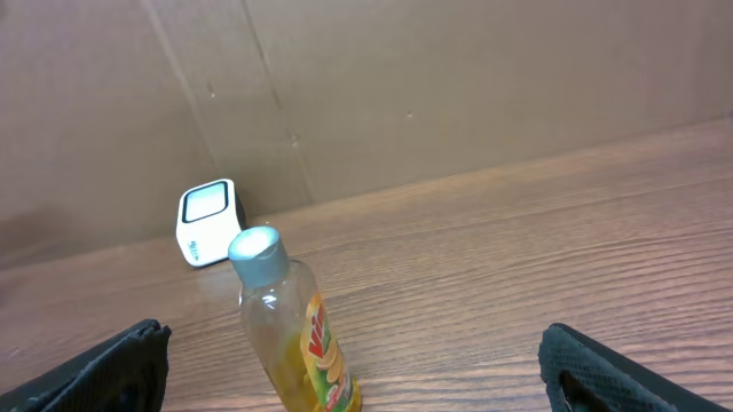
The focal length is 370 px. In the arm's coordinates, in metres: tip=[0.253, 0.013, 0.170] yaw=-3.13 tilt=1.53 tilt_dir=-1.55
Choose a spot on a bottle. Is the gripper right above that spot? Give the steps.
Bottle: pixel (286, 325)
Going straight down, the gripper lands: below the image
Gap right in the image ≈ -0.066 m
Gap up in the image ≈ 0.096 m
Image right, in the arm's axes = (cos(yaw), sin(yaw)) = (cos(-3.13), sin(-3.13)) = (-1.000, -0.012)
Image up, in the arm's axes = (-sin(yaw), cos(yaw)) = (0.012, -1.000)
Move = gap right × image right + gap up × image up = -0.066 × (-1.000, -0.012) + 0.096 × (0.012, -1.000) = (0.067, -0.095) m
New position = tip + move = (0.253, 0.013) + (0.067, -0.095) = (0.320, -0.082) m
Length of the move = √(0.067² + (-0.095)²) = 0.116 m
Lined up (within 0.02 m)? 0.116 ≥ 0.02, so no
